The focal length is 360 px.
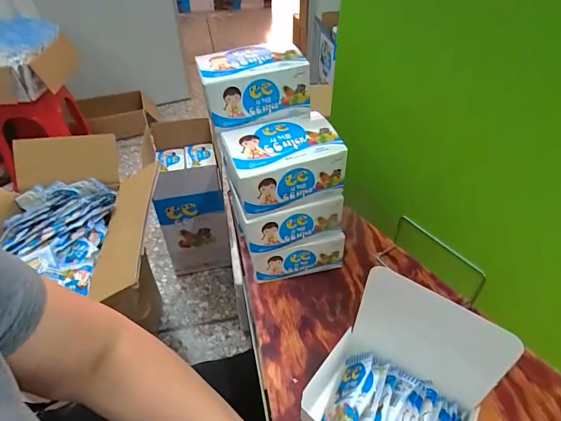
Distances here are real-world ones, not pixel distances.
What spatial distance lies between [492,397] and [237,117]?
18.73 inches

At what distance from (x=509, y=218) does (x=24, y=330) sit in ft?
2.377

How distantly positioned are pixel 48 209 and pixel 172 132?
0.687 m

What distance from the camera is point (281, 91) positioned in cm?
49.5

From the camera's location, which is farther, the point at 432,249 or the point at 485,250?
the point at 485,250

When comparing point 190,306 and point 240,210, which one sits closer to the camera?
point 240,210

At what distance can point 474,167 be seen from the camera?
0.576 m

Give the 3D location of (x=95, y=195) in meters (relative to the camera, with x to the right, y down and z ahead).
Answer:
(-0.459, -0.038, 0.896)

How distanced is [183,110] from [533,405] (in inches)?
89.79

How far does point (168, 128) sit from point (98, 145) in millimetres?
532

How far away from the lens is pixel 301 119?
490mm

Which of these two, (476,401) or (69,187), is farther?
(69,187)

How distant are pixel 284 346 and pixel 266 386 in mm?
58

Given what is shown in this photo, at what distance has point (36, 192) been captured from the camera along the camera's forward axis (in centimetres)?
87.7

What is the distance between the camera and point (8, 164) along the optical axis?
5.367 ft

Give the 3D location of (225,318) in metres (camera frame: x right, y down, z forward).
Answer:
(-0.185, 0.361, 1.209)

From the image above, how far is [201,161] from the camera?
1.260 meters

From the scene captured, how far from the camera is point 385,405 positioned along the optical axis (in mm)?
391

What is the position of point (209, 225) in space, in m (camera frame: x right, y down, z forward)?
(-0.236, 0.049, 1.202)

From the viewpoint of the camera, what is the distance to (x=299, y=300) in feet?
1.791

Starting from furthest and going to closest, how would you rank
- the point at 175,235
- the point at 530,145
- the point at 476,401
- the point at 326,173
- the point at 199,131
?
the point at 199,131, the point at 175,235, the point at 530,145, the point at 326,173, the point at 476,401

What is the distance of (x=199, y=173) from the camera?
42.11 inches

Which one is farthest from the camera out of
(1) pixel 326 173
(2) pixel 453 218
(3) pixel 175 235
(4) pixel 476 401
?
(3) pixel 175 235
